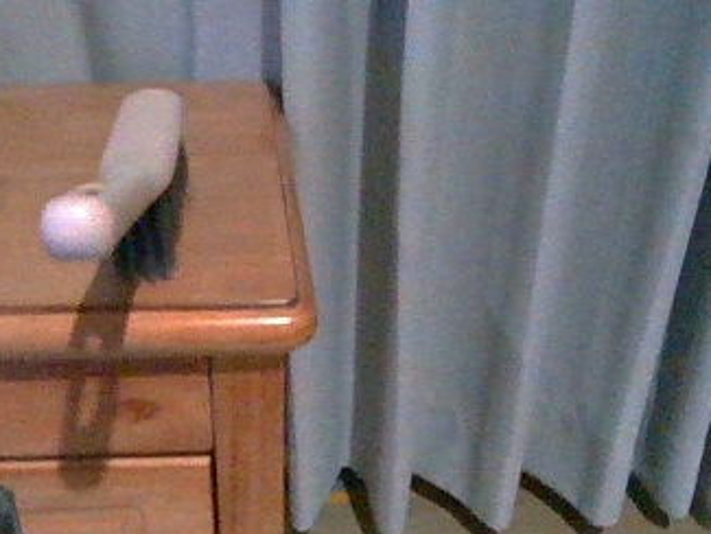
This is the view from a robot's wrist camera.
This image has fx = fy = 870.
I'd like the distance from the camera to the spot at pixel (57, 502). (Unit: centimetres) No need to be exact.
The spot at pixel (57, 502) is at a depth of 46 cm.
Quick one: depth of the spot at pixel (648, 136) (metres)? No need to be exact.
In camera coordinates, the spot at pixel (648, 136) has a depth of 0.80 m.
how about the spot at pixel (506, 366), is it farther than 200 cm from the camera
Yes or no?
no
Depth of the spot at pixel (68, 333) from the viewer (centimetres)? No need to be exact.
Measured from the camera, the spot at pixel (68, 333) is 41 cm away.
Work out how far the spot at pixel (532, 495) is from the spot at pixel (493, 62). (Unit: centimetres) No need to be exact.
Straight-line distance, the spot at pixel (532, 495) to the spot at pixel (493, 62): 55 cm.
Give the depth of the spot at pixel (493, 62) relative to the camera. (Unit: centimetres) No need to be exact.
The spot at pixel (493, 62) has a depth from the camera of 77 cm.
